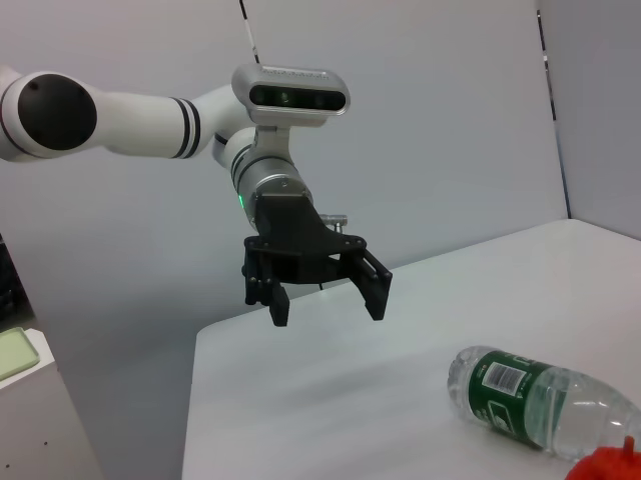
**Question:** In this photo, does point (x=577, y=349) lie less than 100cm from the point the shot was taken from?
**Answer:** yes

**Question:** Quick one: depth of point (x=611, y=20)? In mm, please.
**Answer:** 722mm or so.

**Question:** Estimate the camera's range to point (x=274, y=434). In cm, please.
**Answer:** Looks like 56.6cm.

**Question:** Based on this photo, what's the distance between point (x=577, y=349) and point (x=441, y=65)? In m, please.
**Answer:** ~0.457m

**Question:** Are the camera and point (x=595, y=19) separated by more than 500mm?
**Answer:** yes

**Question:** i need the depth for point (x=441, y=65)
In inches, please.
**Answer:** Depth: 33.9in.

